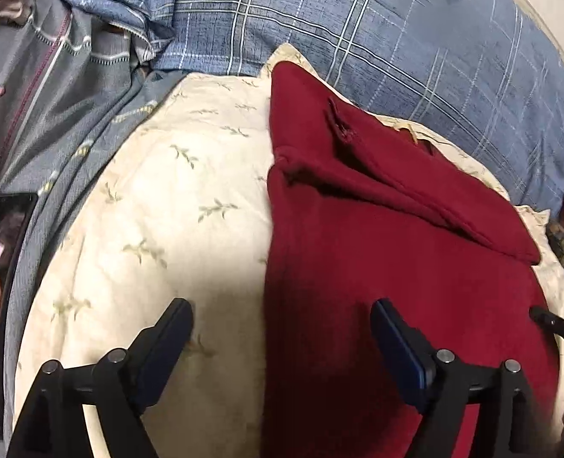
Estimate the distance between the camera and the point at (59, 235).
11.5 cm

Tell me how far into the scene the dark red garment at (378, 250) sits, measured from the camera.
15.8 cm

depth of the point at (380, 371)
11.0 cm

